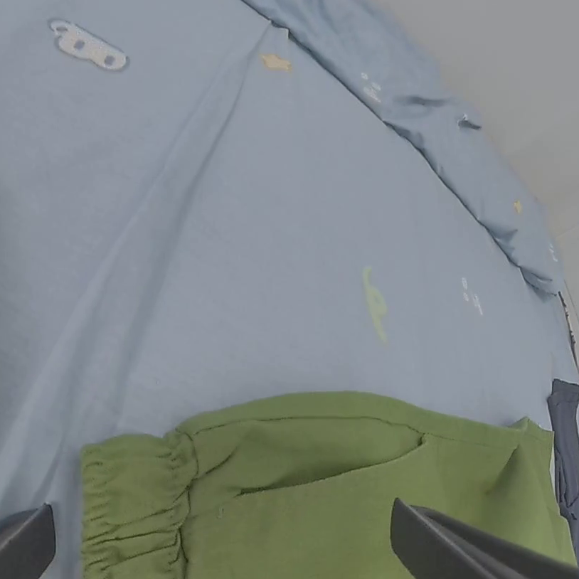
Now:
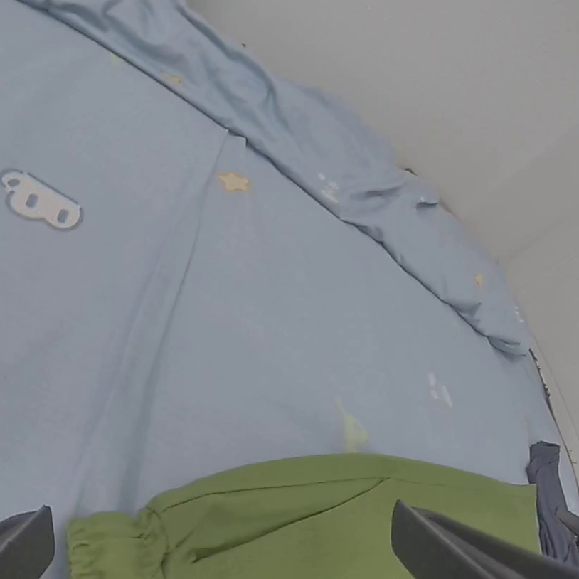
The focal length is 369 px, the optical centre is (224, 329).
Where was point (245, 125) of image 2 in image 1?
[288, 18]
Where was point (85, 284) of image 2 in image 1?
[130, 114]
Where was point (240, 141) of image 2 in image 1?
[282, 32]
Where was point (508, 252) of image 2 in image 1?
[548, 197]
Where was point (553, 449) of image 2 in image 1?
[574, 389]
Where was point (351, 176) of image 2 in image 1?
[394, 79]
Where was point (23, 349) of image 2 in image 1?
[69, 155]
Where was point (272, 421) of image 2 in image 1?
[308, 267]
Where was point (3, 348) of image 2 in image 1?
[49, 152]
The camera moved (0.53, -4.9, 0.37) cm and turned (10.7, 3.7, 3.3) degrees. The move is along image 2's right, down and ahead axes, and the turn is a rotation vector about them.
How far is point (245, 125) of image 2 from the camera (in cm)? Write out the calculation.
Same point in image 1: (288, 18)
Lens distortion: too large to triangulate
Depth by eye: about 40.1 cm
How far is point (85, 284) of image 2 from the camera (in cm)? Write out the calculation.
Same point in image 1: (130, 114)
Lens distortion: too large to triangulate
Depth by eye: about 17.3 cm
